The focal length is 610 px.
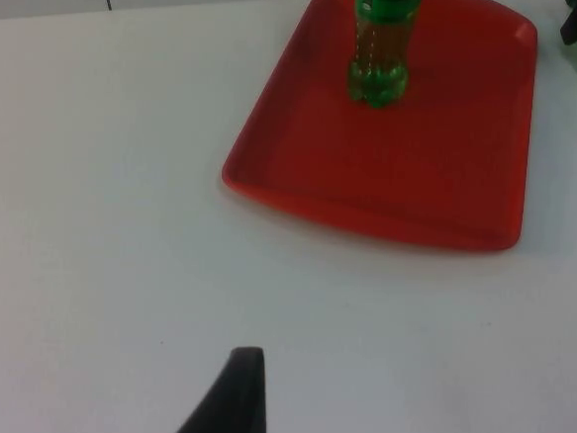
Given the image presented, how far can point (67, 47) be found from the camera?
26.55 inches

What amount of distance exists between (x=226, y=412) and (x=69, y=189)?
0.486 meters

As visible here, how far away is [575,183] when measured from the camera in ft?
1.803

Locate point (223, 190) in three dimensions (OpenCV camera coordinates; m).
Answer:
(-0.058, -0.023, 0.539)

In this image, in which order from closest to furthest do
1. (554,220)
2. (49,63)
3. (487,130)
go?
(554,220)
(487,130)
(49,63)

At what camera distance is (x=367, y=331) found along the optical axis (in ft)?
1.472

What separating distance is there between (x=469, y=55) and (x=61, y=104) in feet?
1.414

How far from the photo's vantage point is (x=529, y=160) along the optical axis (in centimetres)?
56.8

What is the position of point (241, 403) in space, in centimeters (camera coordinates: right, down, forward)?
(-0.7, 2.9, 9.2)

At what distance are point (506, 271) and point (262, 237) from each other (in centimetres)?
19.7

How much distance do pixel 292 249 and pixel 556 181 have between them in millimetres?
250

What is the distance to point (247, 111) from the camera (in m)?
0.609

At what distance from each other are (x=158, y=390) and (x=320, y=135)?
0.927 feet

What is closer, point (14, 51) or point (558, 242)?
point (558, 242)

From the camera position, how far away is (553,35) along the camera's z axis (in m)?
0.702

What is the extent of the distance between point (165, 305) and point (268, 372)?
3.77 inches

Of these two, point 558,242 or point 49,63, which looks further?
point 49,63

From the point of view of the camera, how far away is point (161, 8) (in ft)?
2.393

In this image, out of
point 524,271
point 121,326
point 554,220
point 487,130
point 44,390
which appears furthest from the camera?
point 487,130

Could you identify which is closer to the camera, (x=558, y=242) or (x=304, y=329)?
(x=304, y=329)

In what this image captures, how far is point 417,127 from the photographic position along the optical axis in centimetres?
59.1

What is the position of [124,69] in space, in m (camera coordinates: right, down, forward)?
(-0.175, -0.157, 0.650)

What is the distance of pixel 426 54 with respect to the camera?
66.6cm
